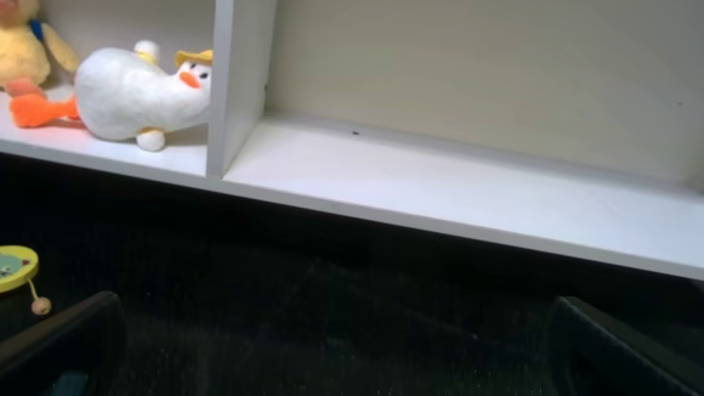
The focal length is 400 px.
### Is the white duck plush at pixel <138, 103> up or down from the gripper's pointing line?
Down.

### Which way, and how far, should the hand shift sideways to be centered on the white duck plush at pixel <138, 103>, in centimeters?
Left: 14.3 centimeters.

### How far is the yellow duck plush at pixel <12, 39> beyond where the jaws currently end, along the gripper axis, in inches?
~12.6 inches.

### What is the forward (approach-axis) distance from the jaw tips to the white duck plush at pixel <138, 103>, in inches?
~9.1 inches.

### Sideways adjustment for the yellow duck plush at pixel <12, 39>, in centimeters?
Left: 29.5 centimeters.

